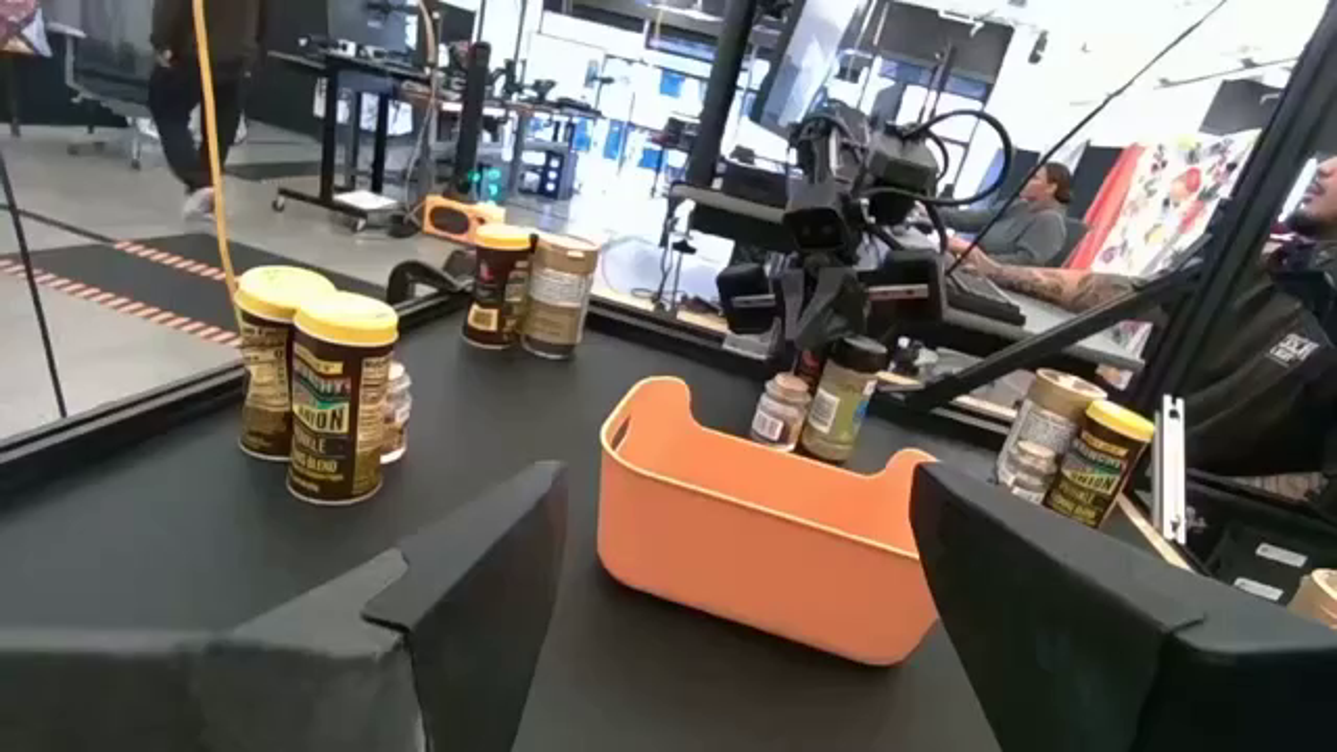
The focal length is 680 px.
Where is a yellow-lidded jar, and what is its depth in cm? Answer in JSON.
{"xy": [345, 322], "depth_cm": 34.2}
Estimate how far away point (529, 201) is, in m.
4.970
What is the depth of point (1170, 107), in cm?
394.5
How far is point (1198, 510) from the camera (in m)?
0.706
